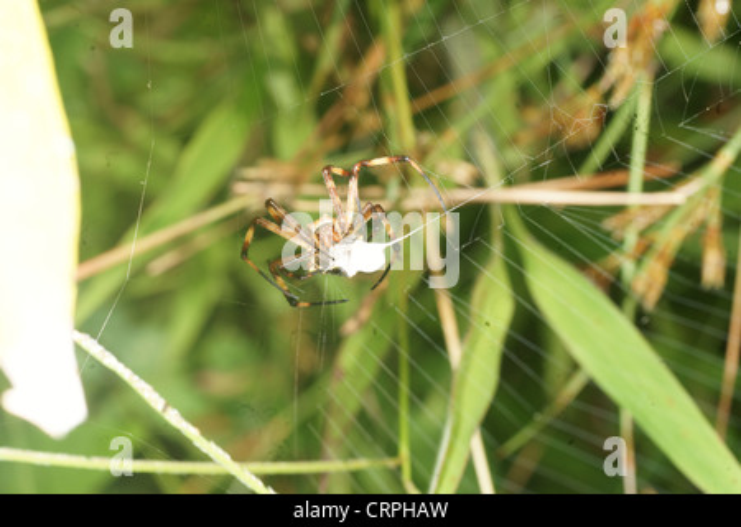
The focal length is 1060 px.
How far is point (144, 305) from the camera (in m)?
0.189
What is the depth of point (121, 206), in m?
0.189
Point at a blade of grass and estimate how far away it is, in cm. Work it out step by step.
Location: (475, 373)
Endpoints: (445, 493), (498, 251)
Size in pixels = √((498 − 445)² + (493 − 251)²) = 248 px
Real size ≈ 3.7 cm
Depth = focal length × real size ÷ size in pixels = 1060 × 3.7 ÷ 248 = 15.8 cm
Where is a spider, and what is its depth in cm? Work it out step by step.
Location: (331, 234)
Endpoints: (265, 279), (424, 172)
Size in pixels = √((424 − 265)² + (279 − 172)²) = 192 px
Real size ≈ 3.1 cm
Depth = focal length × real size ÷ size in pixels = 1060 × 3.1 ÷ 192 = 17.1 cm
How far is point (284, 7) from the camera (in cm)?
18.1
